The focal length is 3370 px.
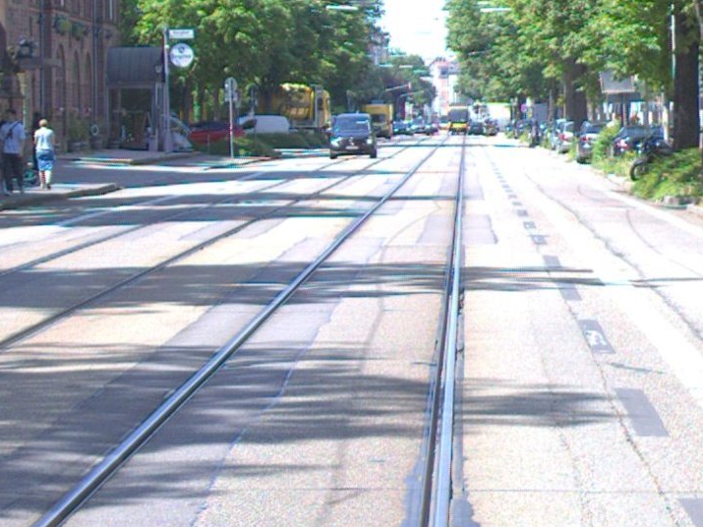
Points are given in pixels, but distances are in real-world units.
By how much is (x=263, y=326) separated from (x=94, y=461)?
9.90 meters

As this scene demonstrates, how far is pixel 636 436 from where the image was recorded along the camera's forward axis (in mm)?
16671

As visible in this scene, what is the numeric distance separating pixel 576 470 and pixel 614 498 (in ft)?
3.91

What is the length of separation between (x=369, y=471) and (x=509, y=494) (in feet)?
3.40

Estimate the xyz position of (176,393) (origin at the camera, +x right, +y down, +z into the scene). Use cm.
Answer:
(-99, 73, 1921)

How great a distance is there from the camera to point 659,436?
1665 centimetres

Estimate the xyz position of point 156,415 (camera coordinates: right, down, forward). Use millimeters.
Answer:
(-1019, 788, 17772)

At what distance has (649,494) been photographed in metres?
14.0

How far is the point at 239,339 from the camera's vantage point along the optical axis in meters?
23.9

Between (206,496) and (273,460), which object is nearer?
(206,496)

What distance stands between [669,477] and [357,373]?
5949 mm

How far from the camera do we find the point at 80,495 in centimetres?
1408

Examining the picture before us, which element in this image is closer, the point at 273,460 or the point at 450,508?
the point at 450,508

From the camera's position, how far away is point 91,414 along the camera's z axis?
1767cm

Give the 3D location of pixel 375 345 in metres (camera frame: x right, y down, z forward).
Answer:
(0.16, 0.55, 22.83)

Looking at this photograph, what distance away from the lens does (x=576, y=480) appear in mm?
14449

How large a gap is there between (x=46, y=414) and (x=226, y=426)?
1.09m

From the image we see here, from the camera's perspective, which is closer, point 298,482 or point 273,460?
point 298,482

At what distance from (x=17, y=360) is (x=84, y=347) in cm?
97

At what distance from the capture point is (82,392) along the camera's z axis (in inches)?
755

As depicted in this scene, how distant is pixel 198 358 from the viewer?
71.8 feet
